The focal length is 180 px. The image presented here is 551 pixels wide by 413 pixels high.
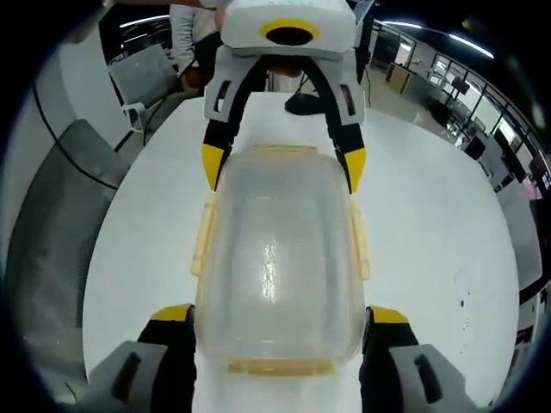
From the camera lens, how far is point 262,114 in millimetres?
327

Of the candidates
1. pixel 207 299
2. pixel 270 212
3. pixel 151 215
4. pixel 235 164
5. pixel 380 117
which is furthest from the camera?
pixel 380 117

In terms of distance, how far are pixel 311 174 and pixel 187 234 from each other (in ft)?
0.510

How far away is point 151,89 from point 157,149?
44.30 inches

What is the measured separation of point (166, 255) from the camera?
7.18 inches

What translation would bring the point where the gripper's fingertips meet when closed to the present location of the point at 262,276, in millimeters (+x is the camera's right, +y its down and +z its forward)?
(-19, -23, -28)

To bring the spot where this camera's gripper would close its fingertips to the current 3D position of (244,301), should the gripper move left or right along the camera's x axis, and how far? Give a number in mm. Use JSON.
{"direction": "left", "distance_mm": 29}

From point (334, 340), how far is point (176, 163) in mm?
308

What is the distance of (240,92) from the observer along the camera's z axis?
0.117 metres

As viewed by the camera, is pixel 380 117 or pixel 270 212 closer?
pixel 270 212

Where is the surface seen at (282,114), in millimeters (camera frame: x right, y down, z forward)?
(13, -216, 327)

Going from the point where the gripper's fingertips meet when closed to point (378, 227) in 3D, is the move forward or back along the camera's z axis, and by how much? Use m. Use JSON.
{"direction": "forward", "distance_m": 0.083}

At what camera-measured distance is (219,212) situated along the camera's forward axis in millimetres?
125

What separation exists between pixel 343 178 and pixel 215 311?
139 mm

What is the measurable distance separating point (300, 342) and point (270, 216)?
80 mm

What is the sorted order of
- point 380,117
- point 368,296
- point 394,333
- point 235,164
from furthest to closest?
point 380,117
point 368,296
point 235,164
point 394,333

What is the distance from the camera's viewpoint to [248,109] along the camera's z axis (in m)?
0.336

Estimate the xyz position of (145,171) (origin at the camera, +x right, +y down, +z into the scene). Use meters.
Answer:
(-0.227, -0.084, 0.247)

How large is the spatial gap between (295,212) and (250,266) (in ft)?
0.150

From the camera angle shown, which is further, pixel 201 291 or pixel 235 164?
pixel 235 164

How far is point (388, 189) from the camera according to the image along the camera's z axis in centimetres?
24.3

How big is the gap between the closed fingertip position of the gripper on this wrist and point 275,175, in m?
0.091

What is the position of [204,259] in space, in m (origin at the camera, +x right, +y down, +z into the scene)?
(-0.048, 0.026, 0.112)

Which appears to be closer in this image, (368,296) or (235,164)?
(235,164)

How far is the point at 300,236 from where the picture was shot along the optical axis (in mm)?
111

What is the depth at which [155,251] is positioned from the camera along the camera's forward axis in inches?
7.23

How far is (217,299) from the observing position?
0.093 meters
